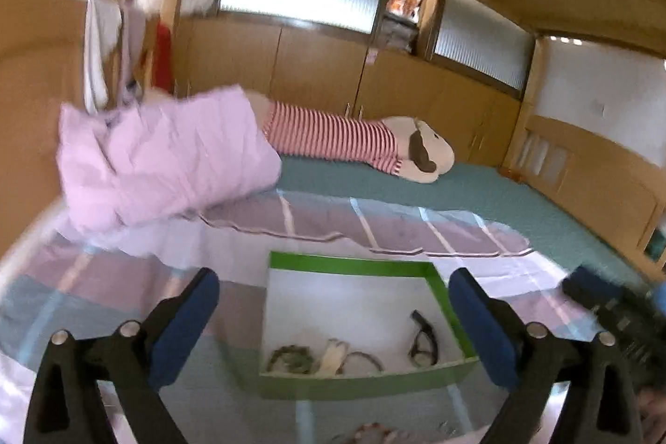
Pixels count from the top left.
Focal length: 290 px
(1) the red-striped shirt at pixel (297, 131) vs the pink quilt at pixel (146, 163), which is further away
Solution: red-striped shirt
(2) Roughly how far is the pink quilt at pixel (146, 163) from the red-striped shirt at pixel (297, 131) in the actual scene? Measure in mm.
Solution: 582
